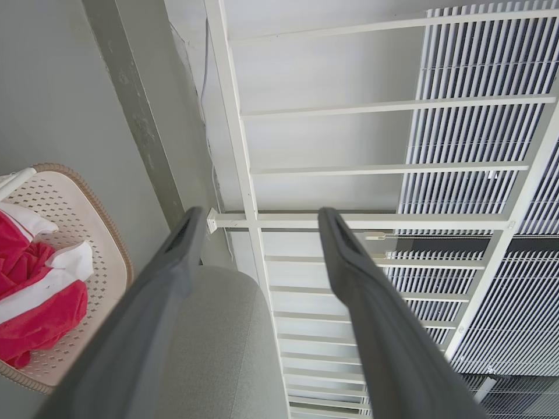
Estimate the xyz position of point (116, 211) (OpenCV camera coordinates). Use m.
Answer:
(-0.385, 0.005, 0.642)

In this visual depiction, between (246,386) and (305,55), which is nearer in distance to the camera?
(246,386)

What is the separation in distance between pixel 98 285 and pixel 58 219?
5.56 inches

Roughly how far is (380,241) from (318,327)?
0.60 metres

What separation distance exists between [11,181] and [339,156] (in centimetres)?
99.9

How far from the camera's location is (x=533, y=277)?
1139 mm

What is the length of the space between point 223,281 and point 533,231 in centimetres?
107.6

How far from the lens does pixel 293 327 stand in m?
1.46

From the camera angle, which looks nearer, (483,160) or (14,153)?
(14,153)

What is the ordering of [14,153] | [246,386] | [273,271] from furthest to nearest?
[273,271] > [246,386] > [14,153]

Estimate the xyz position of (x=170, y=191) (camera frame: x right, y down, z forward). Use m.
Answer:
(-0.317, -0.052, 0.806)

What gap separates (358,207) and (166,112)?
80.3 centimetres

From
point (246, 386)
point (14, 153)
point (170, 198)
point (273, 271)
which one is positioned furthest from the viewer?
point (273, 271)

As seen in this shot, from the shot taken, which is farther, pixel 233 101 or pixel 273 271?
pixel 273 271

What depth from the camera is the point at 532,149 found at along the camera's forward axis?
796 millimetres

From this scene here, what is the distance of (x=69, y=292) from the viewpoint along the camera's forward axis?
39.1 centimetres

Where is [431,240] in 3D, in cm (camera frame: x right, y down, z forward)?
(53.5, 10.7, 106.5)

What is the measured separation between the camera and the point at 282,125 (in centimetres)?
105.7

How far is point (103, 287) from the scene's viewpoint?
0.48 metres

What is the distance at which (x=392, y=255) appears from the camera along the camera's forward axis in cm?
112.5

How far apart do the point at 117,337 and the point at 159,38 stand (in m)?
0.84

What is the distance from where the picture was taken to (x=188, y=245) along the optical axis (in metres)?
0.09

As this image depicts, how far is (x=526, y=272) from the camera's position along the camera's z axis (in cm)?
112.9
